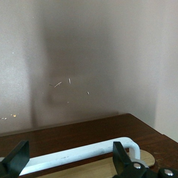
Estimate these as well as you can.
Can you see if the handle at (82, 153) is left of the fingertips? Answer in JSON. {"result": false}
